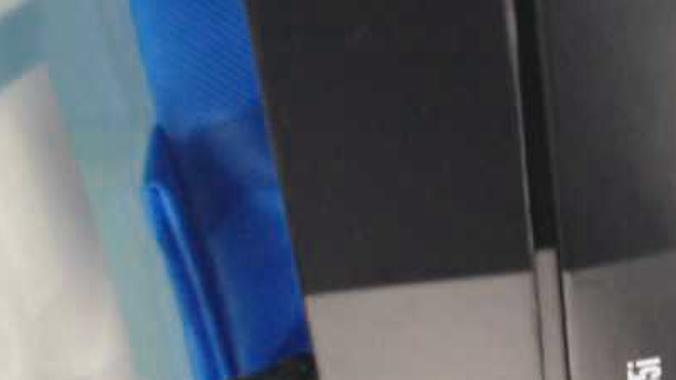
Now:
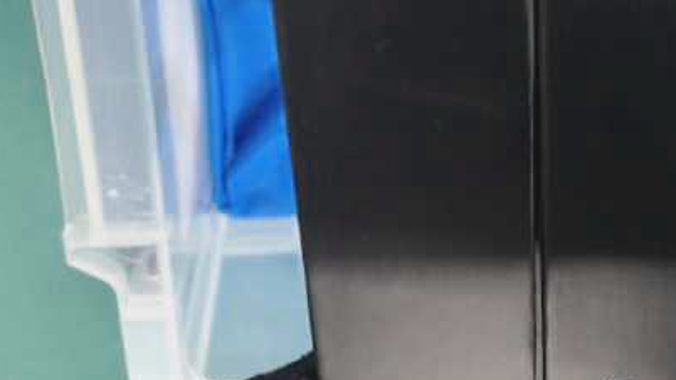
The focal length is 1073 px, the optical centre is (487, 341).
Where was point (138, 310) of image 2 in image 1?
out of view
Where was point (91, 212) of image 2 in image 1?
out of view
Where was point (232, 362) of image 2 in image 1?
out of view
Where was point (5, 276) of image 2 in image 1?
out of view
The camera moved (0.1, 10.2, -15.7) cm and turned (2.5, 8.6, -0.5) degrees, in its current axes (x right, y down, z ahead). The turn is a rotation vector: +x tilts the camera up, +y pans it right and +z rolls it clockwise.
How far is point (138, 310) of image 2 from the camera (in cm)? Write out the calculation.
In image 1: out of view, so can't triangulate
Estimated depth: about 26.6 cm
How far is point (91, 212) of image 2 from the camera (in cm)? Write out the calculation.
In image 1: out of view, so can't triangulate
Estimated depth: about 25.4 cm
